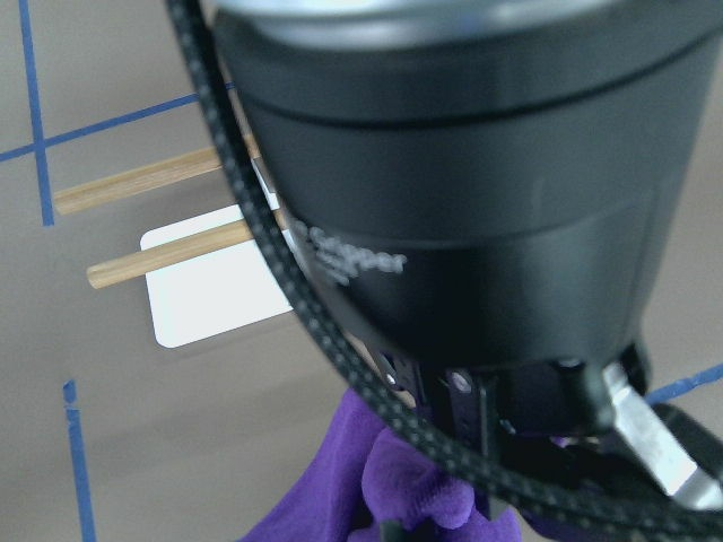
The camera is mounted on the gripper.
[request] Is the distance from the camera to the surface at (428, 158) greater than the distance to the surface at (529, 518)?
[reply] No
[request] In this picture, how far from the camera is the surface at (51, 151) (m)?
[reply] 0.507
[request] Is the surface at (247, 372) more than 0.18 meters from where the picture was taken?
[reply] Yes
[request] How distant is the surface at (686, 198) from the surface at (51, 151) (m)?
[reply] 0.584
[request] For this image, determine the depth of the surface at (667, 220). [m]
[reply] 0.087
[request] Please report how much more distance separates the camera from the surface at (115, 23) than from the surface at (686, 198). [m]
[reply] 0.120
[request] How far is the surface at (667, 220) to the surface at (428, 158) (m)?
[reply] 0.048
